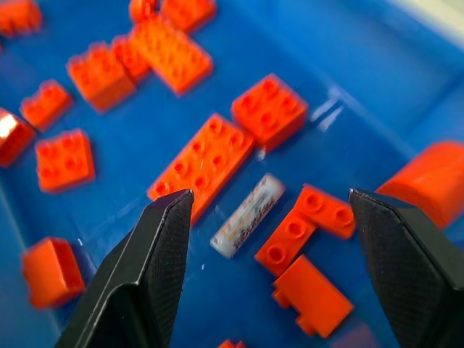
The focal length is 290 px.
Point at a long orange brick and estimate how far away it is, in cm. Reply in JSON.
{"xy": [202, 166], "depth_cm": 16.3}
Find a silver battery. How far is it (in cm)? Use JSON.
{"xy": [249, 215], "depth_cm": 15.0}
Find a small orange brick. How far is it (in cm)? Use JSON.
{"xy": [303, 222], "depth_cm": 14.3}
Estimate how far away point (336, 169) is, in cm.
16.3
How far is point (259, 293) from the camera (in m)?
0.142
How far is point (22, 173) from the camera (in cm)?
18.3
